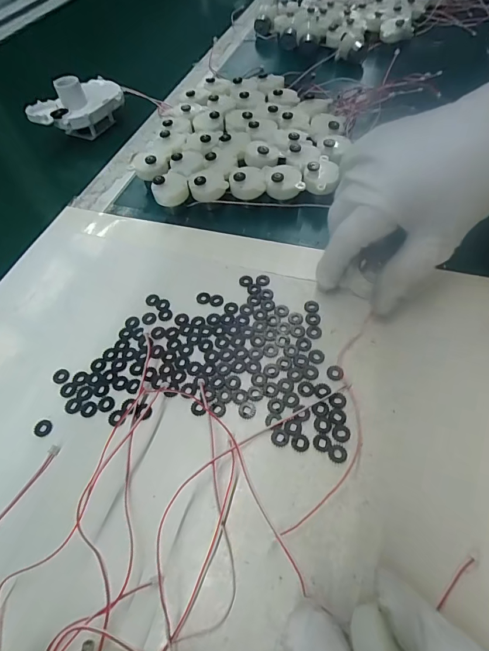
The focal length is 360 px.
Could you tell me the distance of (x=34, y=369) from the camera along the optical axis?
0.257 meters

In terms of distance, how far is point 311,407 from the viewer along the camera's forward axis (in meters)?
0.227

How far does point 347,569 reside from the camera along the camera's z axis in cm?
18.1

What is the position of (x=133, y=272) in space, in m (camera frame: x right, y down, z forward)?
(-0.093, -0.044, 0.303)

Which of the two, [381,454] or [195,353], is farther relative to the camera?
[195,353]

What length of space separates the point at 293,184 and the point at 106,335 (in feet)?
0.658

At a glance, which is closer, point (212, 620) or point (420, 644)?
point (420, 644)

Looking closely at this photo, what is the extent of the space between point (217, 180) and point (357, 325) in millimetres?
179

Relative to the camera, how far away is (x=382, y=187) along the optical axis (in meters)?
0.214

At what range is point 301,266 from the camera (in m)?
0.294

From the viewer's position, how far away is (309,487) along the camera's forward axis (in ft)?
0.664

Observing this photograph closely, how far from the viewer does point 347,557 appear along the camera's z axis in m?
0.184

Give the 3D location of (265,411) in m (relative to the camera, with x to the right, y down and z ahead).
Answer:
(0.013, 0.054, 0.228)

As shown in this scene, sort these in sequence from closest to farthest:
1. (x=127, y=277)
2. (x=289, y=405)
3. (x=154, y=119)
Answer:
(x=289, y=405) → (x=127, y=277) → (x=154, y=119)

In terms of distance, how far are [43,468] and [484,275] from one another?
33.4 centimetres

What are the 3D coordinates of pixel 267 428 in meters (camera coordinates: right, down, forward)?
(0.014, 0.063, 0.222)

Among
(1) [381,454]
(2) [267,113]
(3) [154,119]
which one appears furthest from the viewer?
(3) [154,119]

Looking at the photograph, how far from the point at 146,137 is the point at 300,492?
0.403m

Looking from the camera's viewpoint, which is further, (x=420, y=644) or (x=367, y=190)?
(x=367, y=190)

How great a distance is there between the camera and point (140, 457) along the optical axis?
22.0 centimetres

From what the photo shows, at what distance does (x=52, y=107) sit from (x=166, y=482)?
1.394 feet

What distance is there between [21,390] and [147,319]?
97 mm

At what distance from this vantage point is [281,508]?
0.648 ft
